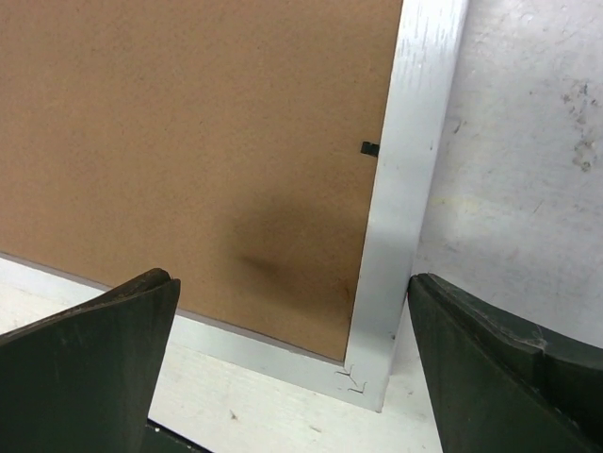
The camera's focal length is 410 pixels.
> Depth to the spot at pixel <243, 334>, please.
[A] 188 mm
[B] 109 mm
A
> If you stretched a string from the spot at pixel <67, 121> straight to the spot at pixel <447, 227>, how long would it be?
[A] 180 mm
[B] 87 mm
A
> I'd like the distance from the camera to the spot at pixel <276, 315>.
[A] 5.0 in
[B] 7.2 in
B
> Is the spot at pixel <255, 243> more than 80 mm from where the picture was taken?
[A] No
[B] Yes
B
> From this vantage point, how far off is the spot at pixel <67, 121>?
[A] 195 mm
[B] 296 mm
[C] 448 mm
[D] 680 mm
A
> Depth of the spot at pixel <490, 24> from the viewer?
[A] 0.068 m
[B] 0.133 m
B
